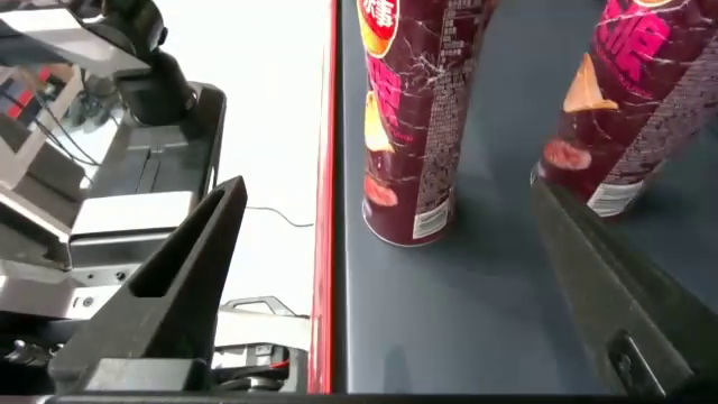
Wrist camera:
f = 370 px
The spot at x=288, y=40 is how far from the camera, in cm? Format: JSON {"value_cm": 204.3}
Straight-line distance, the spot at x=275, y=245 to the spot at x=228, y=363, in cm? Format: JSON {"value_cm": 48.8}
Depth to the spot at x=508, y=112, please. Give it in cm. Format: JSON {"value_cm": 30.4}
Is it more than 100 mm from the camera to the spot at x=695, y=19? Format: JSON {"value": true}
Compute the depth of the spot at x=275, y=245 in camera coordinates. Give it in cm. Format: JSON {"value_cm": 136.0}
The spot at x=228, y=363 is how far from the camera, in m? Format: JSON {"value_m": 0.945}
